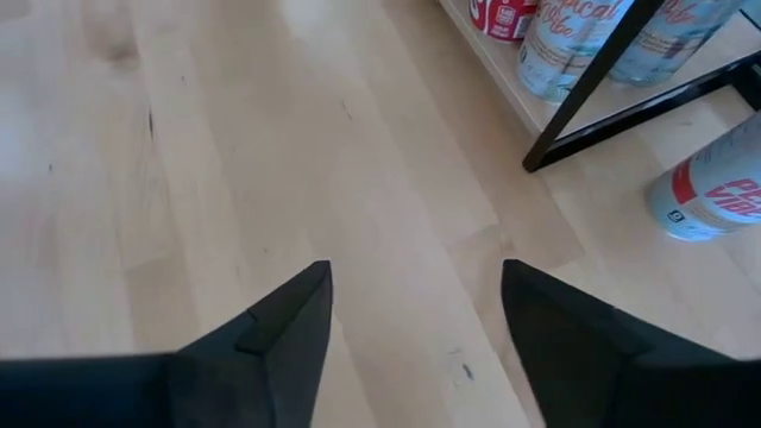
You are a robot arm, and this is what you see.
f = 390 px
[request] For the canned beverage @ (687,19) to reach the can @ (704,196), which vertical direction in the image does it need to move?
[reply] down
[request] Along the horizontal axis, is the end effector left of the can @ (704,196)? Answer yes or no.
[reply] yes
[request] Which side should the canned beverage @ (687,19) be moved toward, right or left in this photo, to come in line with the gripper?
[reply] left
[request] If the gripper were moved 9 centimetres forward, would its fingertips stop short of the can @ (704,196)? Answer yes or no.
[reply] yes
